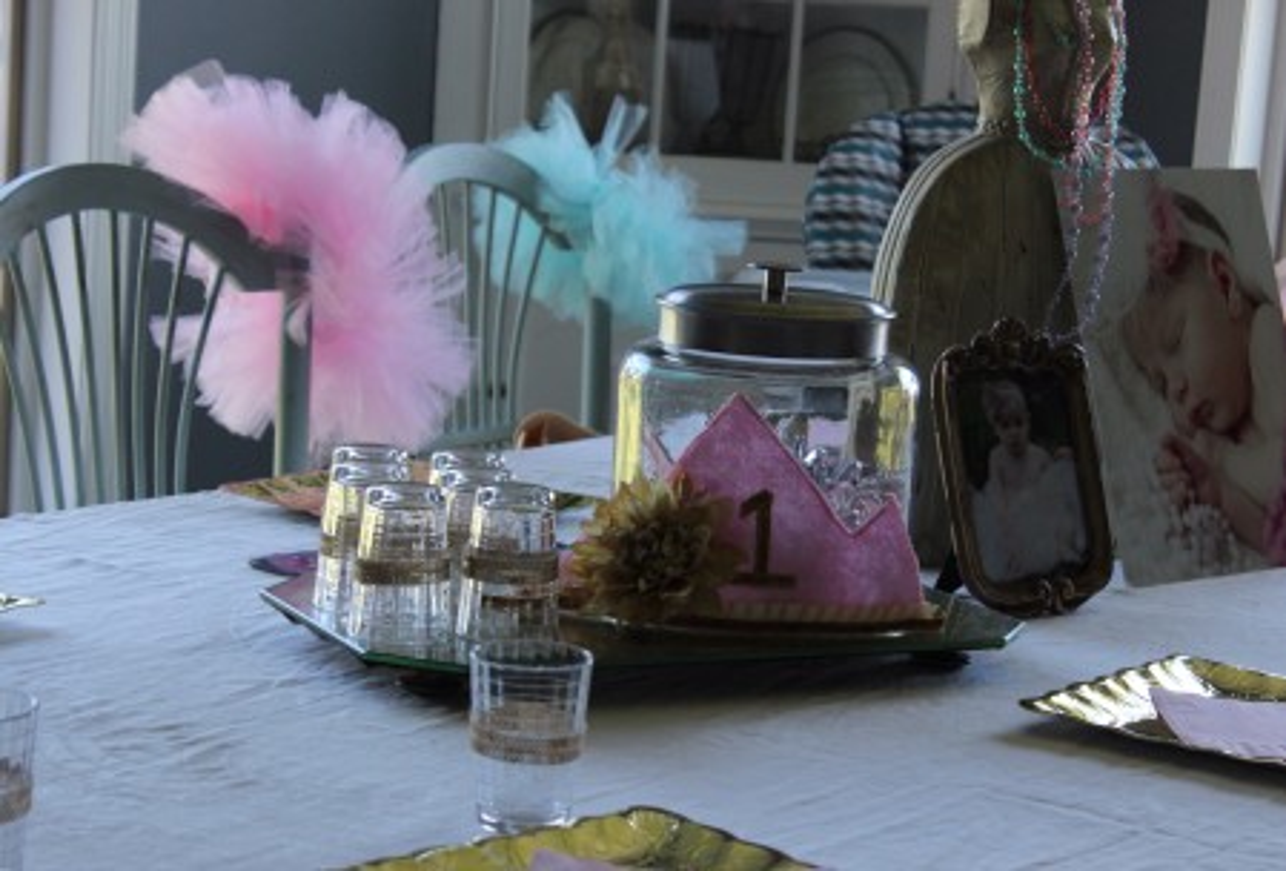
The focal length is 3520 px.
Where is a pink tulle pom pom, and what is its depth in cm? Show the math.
Location: (342, 250)
Endpoints: (219, 78), (416, 445)
Span in the image = √((416 − 219)² + (445 − 78)²) = 417 px
Physical span ≈ 33.9 cm
Distance = focal length × physical span ÷ span in the image = 3520 × 33.9 ÷ 417 = 286.2 cm
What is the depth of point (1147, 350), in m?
2.374
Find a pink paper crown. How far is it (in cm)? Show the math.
Location: (797, 531)
Endpoints: (694, 439), (900, 620)
Span in the image = √((900 − 694)² + (620 − 439)²) = 274 px
Physical span ≈ 15.9 cm
Distance = focal length × physical span ÷ span in the image = 3520 × 15.9 ÷ 274 = 204.3 cm
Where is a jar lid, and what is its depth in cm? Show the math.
Location: (774, 319)
Endpoints: (663, 313), (886, 328)
Span in the image = √((886 − 663)² + (328 − 313)²) = 224 px
Physical span ≈ 13.3 cm
Distance = focal length × physical span ÷ span in the image = 3520 × 13.3 ÷ 224 = 209.0 cm
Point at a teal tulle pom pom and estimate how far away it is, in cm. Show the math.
Location: (617, 216)
Endpoints: (542, 118), (668, 287)
Span in the image = √((668 − 542)² + (287 − 118)²) = 211 px
Physical span ≈ 20.6 cm
Distance = focal length × physical span ÷ span in the image = 3520 × 20.6 ÷ 211 = 343.7 cm
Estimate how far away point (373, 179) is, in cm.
284.9
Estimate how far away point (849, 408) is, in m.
2.157
